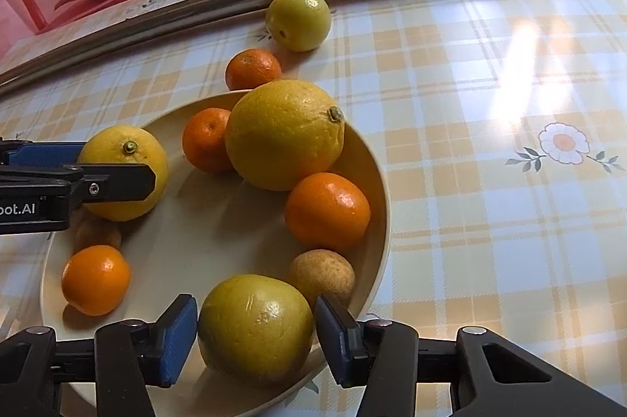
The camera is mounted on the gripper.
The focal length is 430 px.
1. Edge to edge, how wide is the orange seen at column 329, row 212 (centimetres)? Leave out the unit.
4
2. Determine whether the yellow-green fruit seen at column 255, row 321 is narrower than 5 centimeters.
Yes.
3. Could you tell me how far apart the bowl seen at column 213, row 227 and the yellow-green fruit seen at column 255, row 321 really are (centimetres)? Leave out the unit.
12
